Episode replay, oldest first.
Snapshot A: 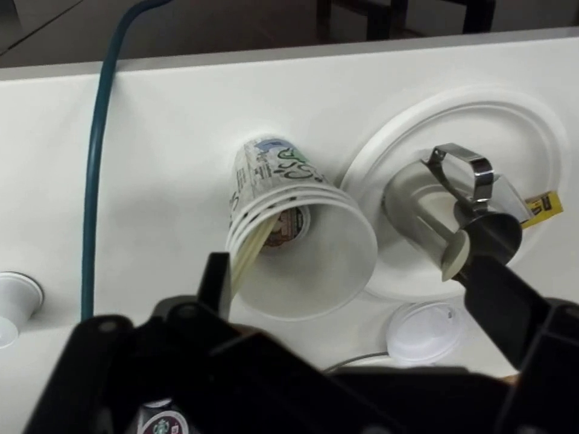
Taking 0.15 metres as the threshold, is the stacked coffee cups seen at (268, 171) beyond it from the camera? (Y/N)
Y
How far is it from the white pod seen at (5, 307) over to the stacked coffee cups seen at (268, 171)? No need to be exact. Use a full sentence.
Measured in 3D, the distance from the white pod seen at (5, 307) to the stacked coffee cups seen at (268, 171) is 0.24 metres.
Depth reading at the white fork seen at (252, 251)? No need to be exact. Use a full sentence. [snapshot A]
The scene depth at the white fork seen at (252, 251) is 0.25 metres.
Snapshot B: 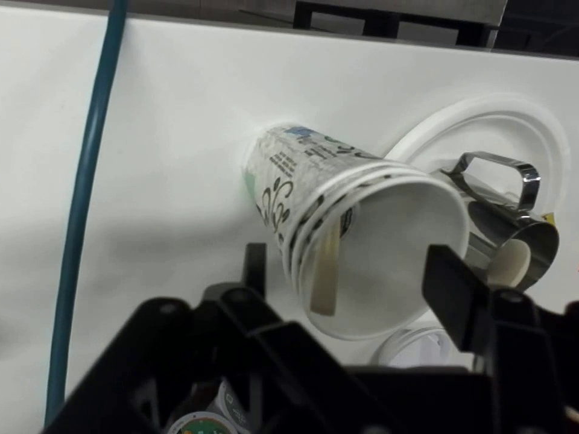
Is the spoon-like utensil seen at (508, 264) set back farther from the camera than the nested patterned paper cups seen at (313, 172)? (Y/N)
Y
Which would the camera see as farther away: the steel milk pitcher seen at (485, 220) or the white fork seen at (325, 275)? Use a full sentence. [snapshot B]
Of the pair the steel milk pitcher seen at (485, 220) and the white fork seen at (325, 275), the one farther out is the steel milk pitcher.
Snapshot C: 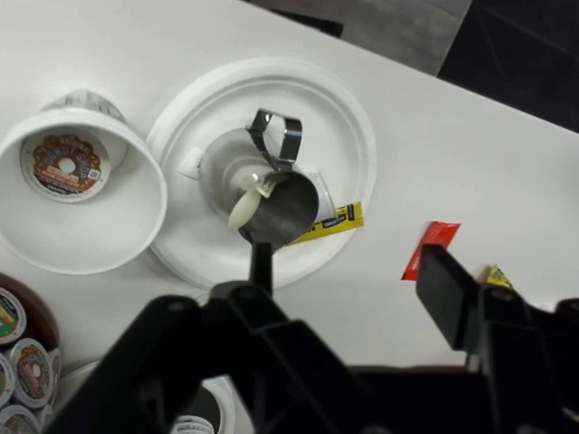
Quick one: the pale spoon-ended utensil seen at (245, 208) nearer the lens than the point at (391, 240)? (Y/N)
Y
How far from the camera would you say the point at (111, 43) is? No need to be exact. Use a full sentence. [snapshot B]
Relative to the camera, the point at (111, 43) sits at a depth of 0.22 metres.
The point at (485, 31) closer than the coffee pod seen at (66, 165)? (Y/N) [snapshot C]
N
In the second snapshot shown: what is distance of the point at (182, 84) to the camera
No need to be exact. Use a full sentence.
From where the picture was taken, the point at (182, 84) is about 0.26 metres away.
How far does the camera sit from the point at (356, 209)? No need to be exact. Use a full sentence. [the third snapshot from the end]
From the lens, the point at (356, 209) is about 0.25 metres away.
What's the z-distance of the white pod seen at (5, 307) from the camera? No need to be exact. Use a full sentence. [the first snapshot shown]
The depth of the white pod seen at (5, 307) is 0.34 metres.
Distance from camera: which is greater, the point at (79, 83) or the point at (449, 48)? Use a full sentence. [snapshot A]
Between the point at (79, 83) and the point at (449, 48), the object deeper in the scene is the point at (449, 48).
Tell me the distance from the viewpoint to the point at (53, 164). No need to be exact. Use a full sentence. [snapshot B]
The point at (53, 164) is at a depth of 0.25 metres.
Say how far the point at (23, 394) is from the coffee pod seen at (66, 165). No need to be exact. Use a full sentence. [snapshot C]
The coffee pod seen at (66, 165) lies at a distance from the point at (23, 394) of about 0.16 metres.
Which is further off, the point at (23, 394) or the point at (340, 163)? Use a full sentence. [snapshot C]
When the point at (23, 394) and the point at (340, 163) are compared by camera distance, the farther is the point at (340, 163).
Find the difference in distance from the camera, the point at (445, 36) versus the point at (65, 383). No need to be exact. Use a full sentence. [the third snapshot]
The point at (445, 36) is farther from the camera than the point at (65, 383) by 0.98 metres.
